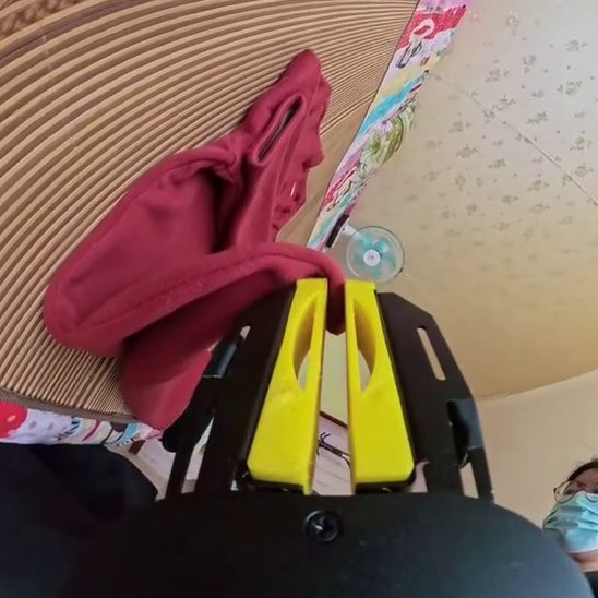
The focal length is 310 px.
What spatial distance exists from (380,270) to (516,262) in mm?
828

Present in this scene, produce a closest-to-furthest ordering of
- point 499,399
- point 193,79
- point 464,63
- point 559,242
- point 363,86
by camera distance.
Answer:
point 193,79 → point 363,86 → point 464,63 → point 559,242 → point 499,399

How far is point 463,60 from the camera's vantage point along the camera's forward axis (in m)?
0.889

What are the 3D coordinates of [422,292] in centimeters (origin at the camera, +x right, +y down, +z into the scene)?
(89.6, -4.1, 210.1)

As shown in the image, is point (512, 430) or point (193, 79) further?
point (512, 430)

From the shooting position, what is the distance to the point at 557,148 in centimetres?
92.5

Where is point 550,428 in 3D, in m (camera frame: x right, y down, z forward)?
(2.012, 1.094, 1.825)

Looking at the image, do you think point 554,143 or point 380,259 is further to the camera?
point 380,259

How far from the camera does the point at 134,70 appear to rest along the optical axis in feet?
0.404

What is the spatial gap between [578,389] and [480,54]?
255.4 centimetres

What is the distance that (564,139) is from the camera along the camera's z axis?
87.4 centimetres

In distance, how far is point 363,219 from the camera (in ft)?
6.129

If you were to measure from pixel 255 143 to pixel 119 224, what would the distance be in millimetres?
133

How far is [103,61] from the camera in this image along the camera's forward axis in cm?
10.3

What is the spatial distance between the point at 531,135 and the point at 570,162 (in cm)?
22.3

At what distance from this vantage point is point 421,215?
5.298 feet

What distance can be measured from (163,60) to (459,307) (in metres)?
2.247

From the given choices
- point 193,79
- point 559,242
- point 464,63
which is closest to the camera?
point 193,79

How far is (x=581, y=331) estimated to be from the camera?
1543mm

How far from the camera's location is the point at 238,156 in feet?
0.793

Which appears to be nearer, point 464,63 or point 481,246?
point 464,63

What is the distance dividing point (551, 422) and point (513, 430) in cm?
38.2

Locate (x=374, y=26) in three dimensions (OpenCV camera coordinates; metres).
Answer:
(0.099, -0.403, 0.334)
